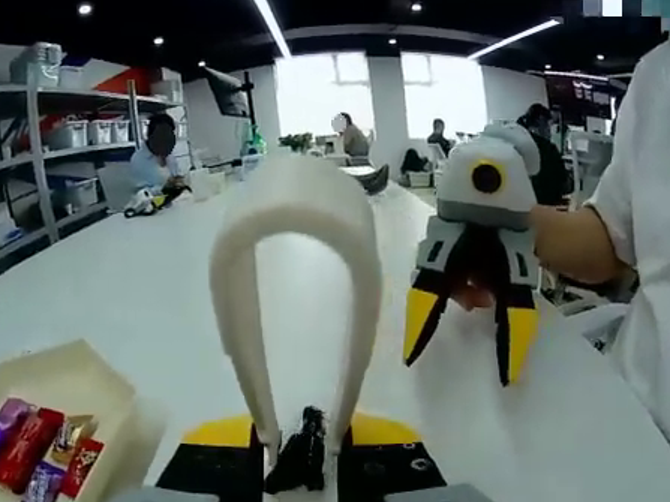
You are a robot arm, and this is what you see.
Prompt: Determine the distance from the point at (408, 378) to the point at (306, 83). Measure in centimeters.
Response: 585

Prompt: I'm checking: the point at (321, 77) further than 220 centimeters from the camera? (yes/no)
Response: Yes.

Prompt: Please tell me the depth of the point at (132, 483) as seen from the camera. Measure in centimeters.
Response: 12

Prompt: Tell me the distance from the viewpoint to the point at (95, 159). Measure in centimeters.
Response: 257

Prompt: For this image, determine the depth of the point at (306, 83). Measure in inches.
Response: 202

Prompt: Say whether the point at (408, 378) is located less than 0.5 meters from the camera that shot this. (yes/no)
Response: Yes.

